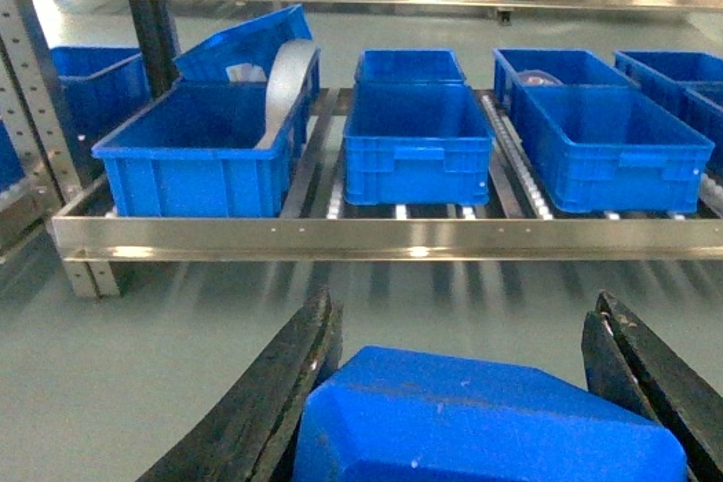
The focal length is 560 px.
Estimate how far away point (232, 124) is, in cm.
155.8
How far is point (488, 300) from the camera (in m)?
1.480
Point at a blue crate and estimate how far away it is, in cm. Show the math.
Pixel: (417, 139)
Opposite edges: (346, 143), (492, 143)
Apparent size = 492 − 346 = 146 px
Real size ≈ 30.4 cm
Depth = focal length × real size / apparent size = 560 × 30.4 / 146 = 116.6 cm
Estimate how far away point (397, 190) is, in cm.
122.6
